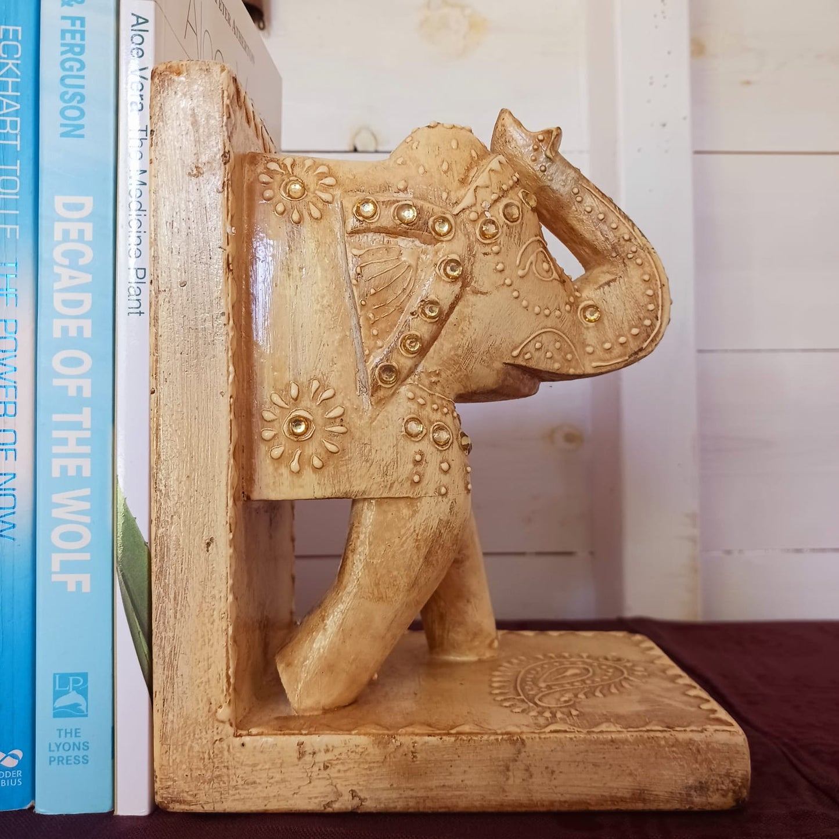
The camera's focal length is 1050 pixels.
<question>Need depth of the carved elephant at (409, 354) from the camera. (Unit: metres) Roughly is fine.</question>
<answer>Roughly 0.25 metres from the viewpoint.</answer>
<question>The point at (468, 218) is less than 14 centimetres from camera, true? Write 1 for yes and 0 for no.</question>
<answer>0</answer>
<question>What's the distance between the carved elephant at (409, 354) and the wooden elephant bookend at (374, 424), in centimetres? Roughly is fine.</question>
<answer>I'd say 2 centimetres.</answer>
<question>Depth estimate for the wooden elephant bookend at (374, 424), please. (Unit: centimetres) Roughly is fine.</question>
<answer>25 centimetres or so.</answer>
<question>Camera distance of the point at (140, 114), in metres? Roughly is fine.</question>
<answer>Depth: 0.24 metres.</answer>
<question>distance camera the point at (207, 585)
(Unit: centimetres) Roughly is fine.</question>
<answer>I'd estimate 24 centimetres.</answer>
